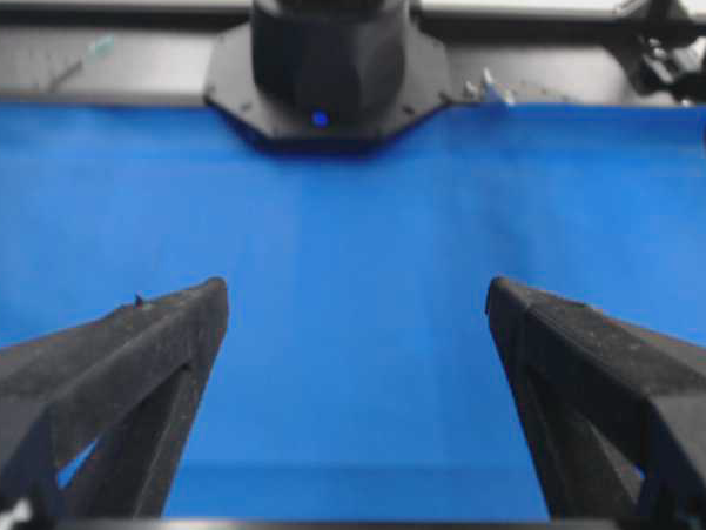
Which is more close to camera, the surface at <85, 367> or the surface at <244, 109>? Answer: The surface at <85, 367>.
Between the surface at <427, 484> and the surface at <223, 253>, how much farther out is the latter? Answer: About 0.110 m.
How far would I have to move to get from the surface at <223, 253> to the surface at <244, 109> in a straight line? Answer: About 0.134 m.
